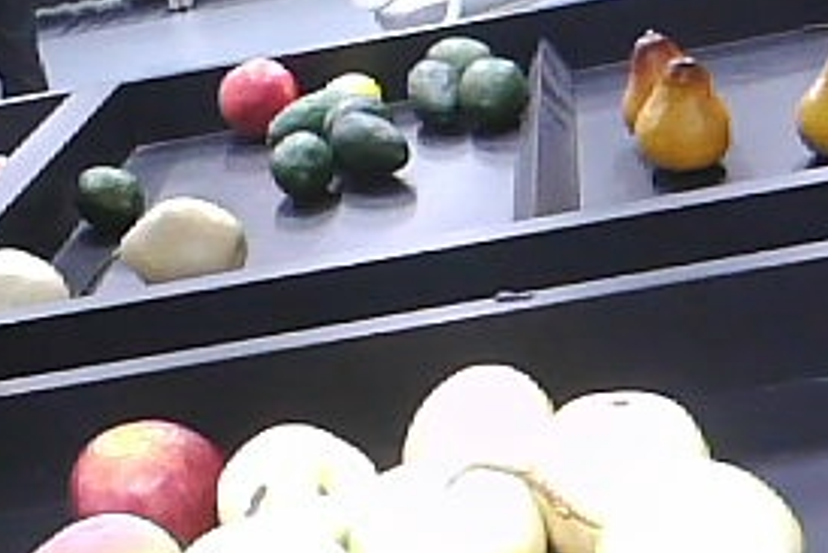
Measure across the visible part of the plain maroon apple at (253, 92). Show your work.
Actual size ~ 8.4 cm
Edges: (226, 125), (279, 63)
Size in the image = sqrt((279 - 226)**2 + (125 - 63)**2) = 82 px
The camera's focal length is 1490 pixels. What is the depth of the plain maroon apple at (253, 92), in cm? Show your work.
Distance from the camera = focal length * actual size / size in the image = 1490 * 8.4 / 82 = 152.6 cm
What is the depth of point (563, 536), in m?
0.64
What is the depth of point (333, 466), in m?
0.69
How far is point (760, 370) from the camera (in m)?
0.81
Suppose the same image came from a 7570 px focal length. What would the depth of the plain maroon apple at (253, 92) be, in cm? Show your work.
Distance from the camera = focal length * actual size / size in the image = 7570 * 8.4 / 82 = 775.5 cm
